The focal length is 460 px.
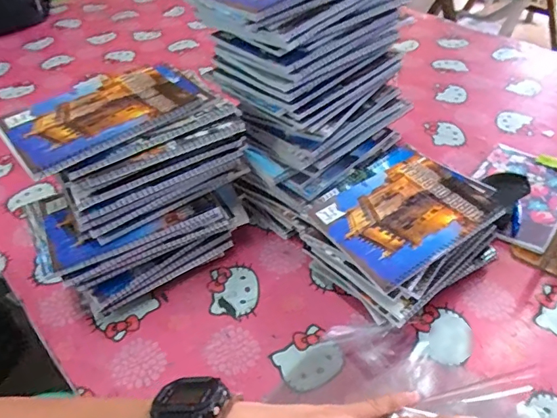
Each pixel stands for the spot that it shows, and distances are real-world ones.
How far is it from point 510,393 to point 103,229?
19.57 inches

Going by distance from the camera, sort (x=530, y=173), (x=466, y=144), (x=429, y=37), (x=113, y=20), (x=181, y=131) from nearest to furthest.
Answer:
1. (x=181, y=131)
2. (x=530, y=173)
3. (x=466, y=144)
4. (x=429, y=37)
5. (x=113, y=20)

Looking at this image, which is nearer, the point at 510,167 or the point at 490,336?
the point at 490,336

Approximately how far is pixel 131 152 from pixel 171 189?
65 millimetres

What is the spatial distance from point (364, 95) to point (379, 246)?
0.716 feet

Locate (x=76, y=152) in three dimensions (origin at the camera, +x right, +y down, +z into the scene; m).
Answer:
(-0.208, -0.058, 0.489)

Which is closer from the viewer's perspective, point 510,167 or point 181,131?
point 181,131

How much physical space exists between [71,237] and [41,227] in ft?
0.20

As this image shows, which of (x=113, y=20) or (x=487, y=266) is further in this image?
(x=113, y=20)

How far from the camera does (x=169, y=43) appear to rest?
123.5cm

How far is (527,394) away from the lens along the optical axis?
0.49m

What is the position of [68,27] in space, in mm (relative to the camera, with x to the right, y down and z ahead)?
(-611, -531, 1385)

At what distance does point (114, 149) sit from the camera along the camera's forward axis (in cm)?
50.9

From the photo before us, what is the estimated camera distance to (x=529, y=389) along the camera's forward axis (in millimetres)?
500

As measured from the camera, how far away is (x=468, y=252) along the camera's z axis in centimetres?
56.8

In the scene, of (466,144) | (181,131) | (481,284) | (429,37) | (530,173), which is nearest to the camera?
(181,131)

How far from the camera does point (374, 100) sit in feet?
2.08

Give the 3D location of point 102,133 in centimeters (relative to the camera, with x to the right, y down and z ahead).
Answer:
(-19.2, -8.2, 51.7)

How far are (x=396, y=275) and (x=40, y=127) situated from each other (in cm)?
43.7

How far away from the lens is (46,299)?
651 millimetres

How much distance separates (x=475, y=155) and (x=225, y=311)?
0.52m

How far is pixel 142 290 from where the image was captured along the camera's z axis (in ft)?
2.01

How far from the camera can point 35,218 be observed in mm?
615
